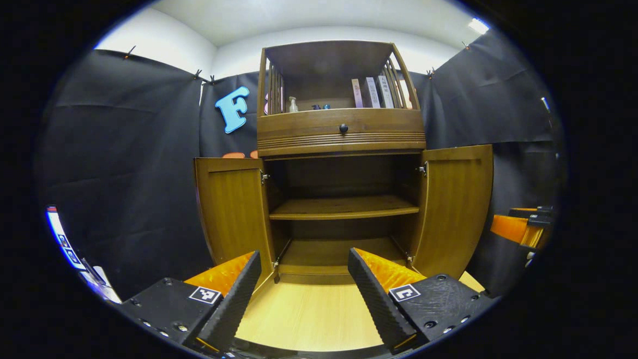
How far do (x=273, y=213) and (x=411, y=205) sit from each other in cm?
48.3

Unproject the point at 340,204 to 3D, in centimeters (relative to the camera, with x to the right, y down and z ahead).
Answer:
(8.2, 10.8, 64.7)

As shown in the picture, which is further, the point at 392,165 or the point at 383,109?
the point at 392,165

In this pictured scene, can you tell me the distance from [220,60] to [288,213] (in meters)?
1.957

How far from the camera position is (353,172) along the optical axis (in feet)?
2.763

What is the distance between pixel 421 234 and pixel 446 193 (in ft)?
0.640

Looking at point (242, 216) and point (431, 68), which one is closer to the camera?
point (242, 216)

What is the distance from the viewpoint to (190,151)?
32.54 inches

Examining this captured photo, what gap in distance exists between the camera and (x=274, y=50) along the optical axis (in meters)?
0.510

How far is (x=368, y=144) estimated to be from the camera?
1.574 feet

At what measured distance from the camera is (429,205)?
1.460 feet

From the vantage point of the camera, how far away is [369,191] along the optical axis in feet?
2.762

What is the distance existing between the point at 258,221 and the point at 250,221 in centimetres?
4.1

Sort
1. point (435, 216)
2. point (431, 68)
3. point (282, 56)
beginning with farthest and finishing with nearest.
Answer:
point (431, 68) → point (282, 56) → point (435, 216)

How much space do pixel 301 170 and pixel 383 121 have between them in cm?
50.0

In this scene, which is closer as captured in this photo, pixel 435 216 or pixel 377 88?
pixel 435 216

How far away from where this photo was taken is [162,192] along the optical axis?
0.636 metres

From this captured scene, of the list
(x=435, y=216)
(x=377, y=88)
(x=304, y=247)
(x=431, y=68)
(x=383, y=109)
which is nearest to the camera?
(x=435, y=216)

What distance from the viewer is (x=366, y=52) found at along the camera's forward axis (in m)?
0.536

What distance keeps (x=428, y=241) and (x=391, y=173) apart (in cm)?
46.7

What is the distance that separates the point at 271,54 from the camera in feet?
1.761

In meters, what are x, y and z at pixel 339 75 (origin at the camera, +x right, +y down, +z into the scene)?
(0.117, -0.595, 0.736)

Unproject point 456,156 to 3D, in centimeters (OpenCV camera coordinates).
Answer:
(33.2, -6.0, 32.1)
